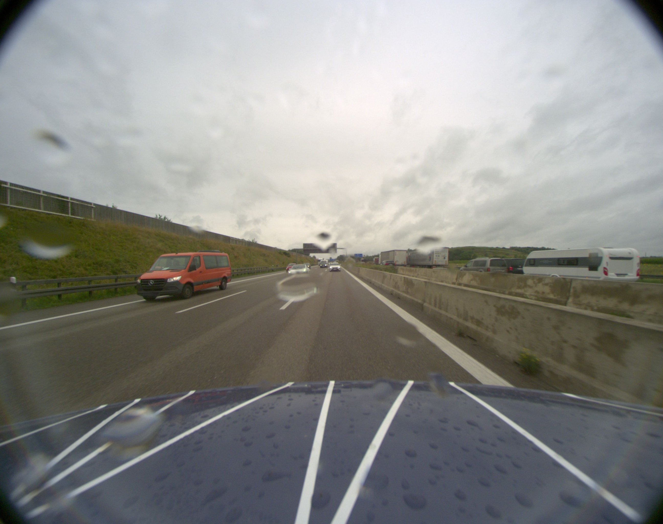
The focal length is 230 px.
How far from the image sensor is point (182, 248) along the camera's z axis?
104ft

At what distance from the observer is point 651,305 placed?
4.80 m

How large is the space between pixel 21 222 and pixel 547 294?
30.8 m

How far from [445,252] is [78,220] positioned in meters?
44.6

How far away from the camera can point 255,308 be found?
29.1ft

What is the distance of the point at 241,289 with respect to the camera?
1526 centimetres

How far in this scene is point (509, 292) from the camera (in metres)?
8.75

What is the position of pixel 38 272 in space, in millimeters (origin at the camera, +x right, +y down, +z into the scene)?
(-17859, 508, 14145)

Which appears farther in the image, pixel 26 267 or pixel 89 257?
pixel 89 257

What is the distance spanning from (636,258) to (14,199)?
43616 mm

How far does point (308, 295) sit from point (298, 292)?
1.22 m

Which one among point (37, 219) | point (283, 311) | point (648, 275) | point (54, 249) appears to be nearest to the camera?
point (283, 311)

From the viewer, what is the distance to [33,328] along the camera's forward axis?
22.4 feet

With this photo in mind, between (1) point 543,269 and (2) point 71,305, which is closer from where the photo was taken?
(2) point 71,305

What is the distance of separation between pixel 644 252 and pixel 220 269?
25801mm

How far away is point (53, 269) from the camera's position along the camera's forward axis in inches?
588

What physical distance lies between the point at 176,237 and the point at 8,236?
18.9 metres

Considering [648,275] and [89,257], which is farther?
[89,257]

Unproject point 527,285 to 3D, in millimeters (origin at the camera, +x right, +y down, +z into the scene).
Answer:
(6652, 726, 7973)

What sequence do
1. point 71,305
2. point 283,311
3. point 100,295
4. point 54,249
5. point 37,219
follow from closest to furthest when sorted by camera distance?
point 283,311
point 71,305
point 100,295
point 54,249
point 37,219

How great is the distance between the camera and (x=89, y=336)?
19.4 feet

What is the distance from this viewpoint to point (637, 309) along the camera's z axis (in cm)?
501

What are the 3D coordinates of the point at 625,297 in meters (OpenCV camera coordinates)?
(6.59, 0.74, 5.25)
